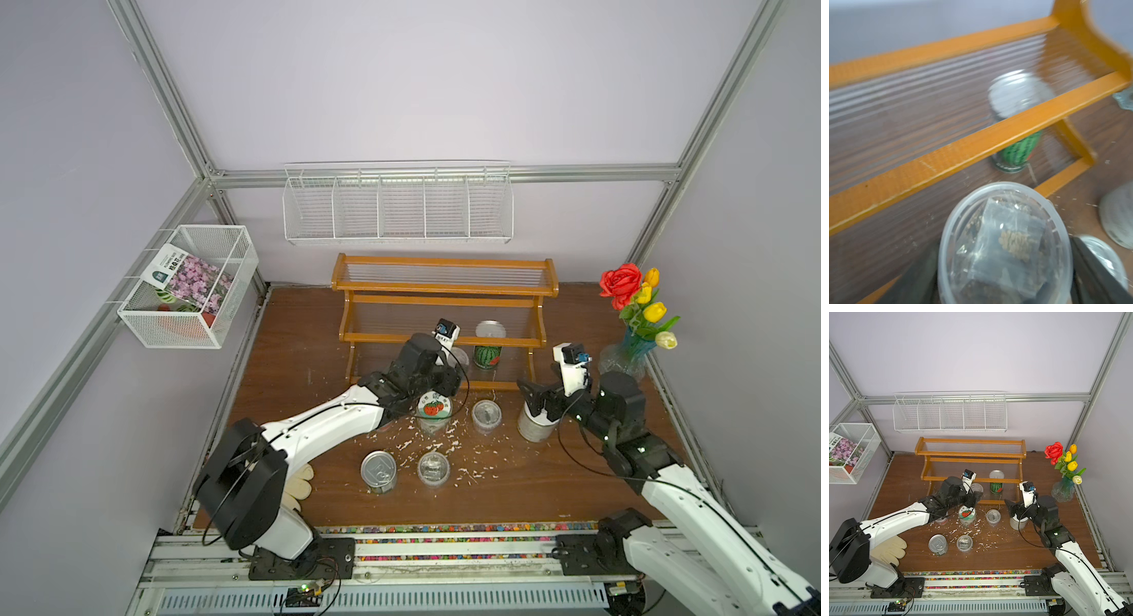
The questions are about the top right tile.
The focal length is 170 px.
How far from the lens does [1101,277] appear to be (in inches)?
2.38

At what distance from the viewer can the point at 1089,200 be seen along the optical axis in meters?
0.268

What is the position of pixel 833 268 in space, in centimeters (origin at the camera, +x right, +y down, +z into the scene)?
(-17.9, 13.3, 23.6)

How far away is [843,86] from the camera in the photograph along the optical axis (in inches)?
6.71

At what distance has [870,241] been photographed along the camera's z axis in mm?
248

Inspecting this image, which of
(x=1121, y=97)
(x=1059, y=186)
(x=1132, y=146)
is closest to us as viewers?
(x=1059, y=186)

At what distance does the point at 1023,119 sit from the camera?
14.8 cm

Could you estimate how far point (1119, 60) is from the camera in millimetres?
173

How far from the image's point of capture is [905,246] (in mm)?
244

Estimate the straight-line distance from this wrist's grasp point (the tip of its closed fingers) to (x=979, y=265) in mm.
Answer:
18

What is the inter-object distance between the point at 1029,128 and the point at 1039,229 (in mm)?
82

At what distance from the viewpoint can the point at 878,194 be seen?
0.118m

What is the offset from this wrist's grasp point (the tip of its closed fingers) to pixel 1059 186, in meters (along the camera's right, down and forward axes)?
(0.112, 0.001, 0.162)

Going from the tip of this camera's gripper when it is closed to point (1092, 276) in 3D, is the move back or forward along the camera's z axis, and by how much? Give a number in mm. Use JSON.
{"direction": "back", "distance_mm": 32}

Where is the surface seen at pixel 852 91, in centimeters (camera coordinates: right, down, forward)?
(-11.3, -5.1, 16.8)

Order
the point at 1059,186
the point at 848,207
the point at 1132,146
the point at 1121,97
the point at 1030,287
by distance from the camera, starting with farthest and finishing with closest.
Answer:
the point at 1121,97 > the point at 1132,146 > the point at 1059,186 > the point at 848,207 > the point at 1030,287

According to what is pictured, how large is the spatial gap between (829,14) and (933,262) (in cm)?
43.1

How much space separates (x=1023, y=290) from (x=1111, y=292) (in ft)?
0.118

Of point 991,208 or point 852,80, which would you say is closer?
point 991,208

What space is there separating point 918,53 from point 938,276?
193 millimetres

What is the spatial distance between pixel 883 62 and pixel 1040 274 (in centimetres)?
21.2

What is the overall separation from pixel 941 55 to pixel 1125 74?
20.6 cm

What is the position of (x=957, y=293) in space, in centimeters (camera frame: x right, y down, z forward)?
(-1.0, 5.9, 7.8)

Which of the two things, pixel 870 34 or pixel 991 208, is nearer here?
pixel 991 208

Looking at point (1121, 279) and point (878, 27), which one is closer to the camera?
point (1121, 279)

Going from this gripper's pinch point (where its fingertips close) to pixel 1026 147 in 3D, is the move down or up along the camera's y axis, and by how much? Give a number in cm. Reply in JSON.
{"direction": "up", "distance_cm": 5.4}

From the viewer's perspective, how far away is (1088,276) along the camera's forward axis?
0.217ft
